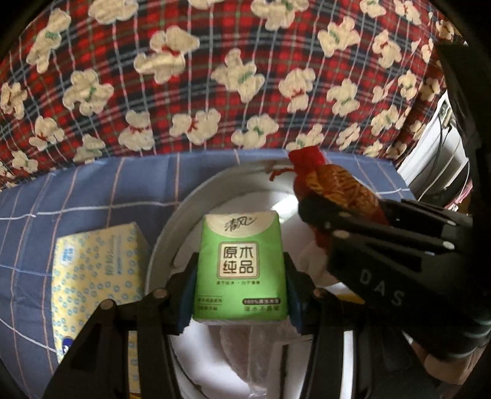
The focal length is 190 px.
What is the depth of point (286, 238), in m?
0.204
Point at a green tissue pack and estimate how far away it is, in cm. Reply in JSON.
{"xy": [241, 281], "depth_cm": 9.0}
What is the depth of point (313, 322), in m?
0.063
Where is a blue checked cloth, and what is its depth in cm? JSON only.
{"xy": [110, 191], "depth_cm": 20.6}
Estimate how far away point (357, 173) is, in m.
0.324
